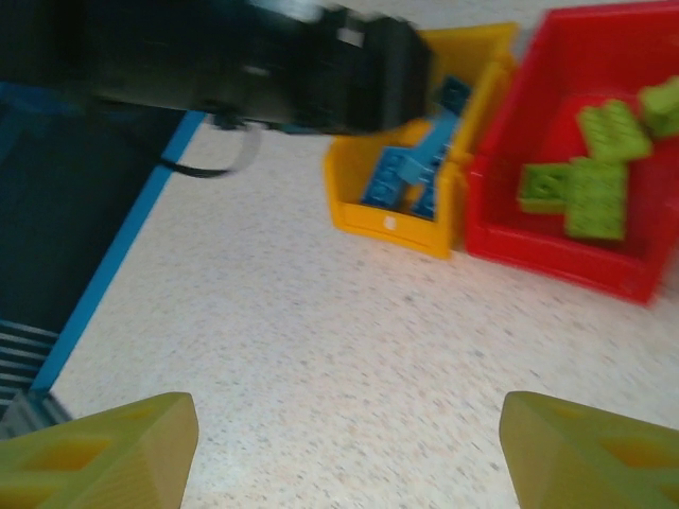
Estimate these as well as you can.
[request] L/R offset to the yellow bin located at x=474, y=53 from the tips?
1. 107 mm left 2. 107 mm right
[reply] 2
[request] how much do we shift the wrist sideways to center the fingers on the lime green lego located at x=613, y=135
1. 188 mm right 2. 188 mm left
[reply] 1
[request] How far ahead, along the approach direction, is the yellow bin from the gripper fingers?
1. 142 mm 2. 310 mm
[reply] 2
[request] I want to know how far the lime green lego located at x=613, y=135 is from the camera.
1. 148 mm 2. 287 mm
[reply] 2
